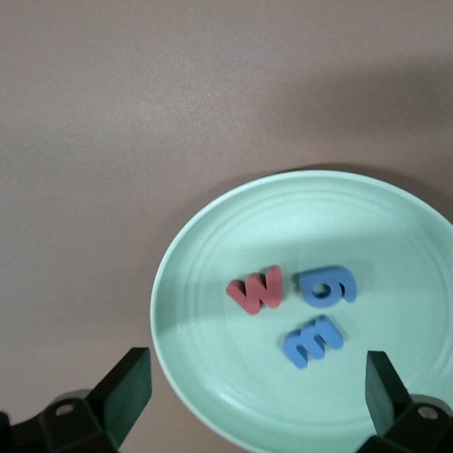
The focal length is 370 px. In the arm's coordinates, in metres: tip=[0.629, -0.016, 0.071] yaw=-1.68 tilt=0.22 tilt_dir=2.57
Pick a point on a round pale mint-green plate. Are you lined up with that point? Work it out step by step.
Round pale mint-green plate: at (423, 309)
Going straight down, the gripper lands at: (275, 302)
Gap right in the image ≈ 0.090 m
Gap up in the image ≈ -0.004 m
Image right, in the arm's axes = (cos(yaw), sin(yaw)) = (cos(-1.68), sin(-1.68)) = (-0.109, -0.994)
Image up, in the arm's axes = (-sin(yaw), cos(yaw)) = (0.994, -0.109)
Move = gap right × image right + gap up × image up = 0.090 × (-0.109, -0.994) + (-0.004) × (0.994, -0.109) = (-0.014, -0.089) m
New position = tip + move = (0.629, -0.016) + (-0.014, -0.089) = (0.615, -0.105) m
Distance to move = √((-0.014)² + (-0.089)²) = 0.090 m
Lined up (within 0.02 m)? 0.090 ≥ 0.02, so no
